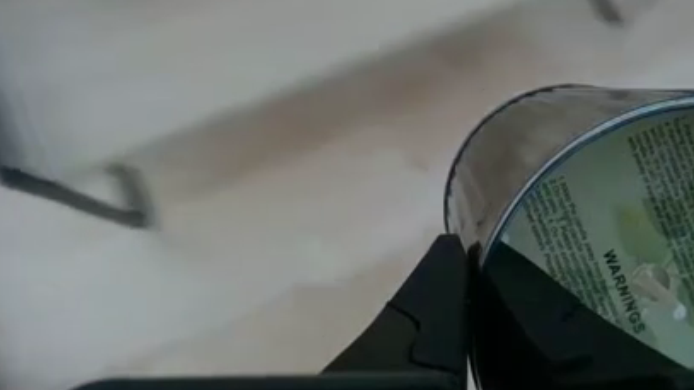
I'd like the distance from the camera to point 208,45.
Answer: 10.6 inches.
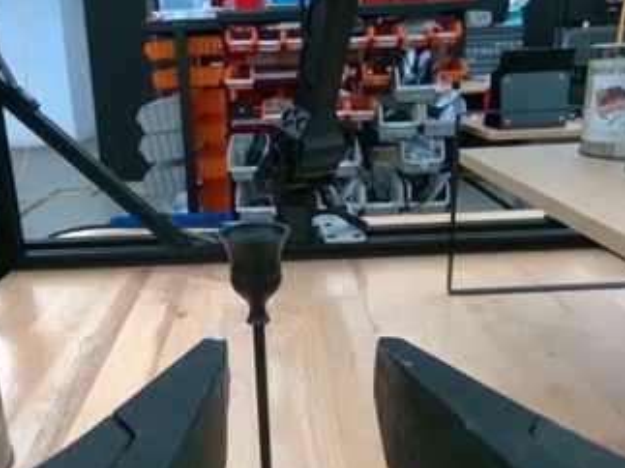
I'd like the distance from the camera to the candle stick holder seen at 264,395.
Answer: 11.6 inches.
